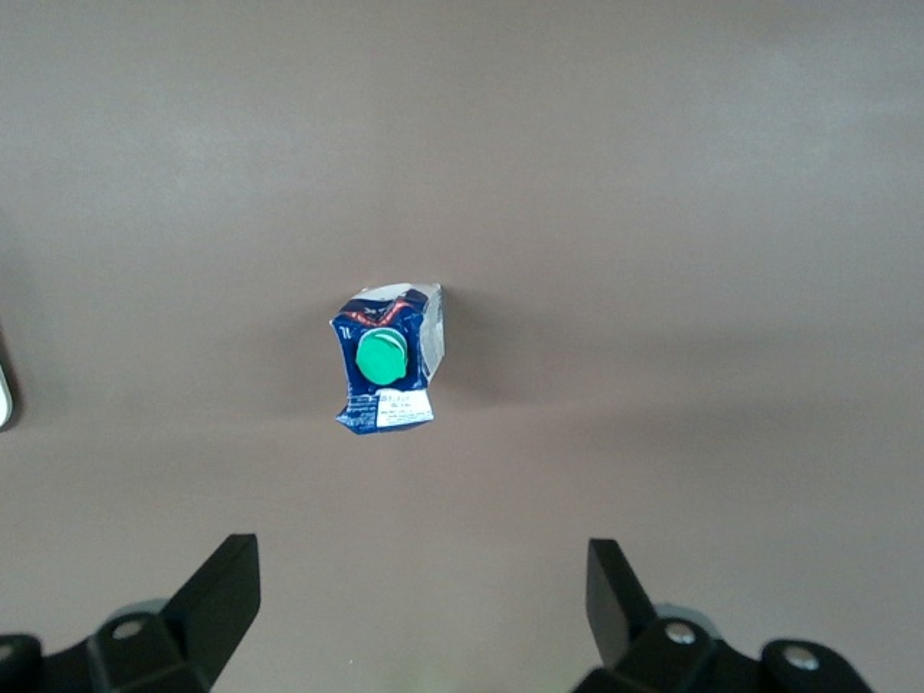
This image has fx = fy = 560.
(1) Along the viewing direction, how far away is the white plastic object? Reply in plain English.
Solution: Approximately 544 mm.
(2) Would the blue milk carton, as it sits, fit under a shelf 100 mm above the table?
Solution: no
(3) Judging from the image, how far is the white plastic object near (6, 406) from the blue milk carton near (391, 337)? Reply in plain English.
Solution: ~457 mm
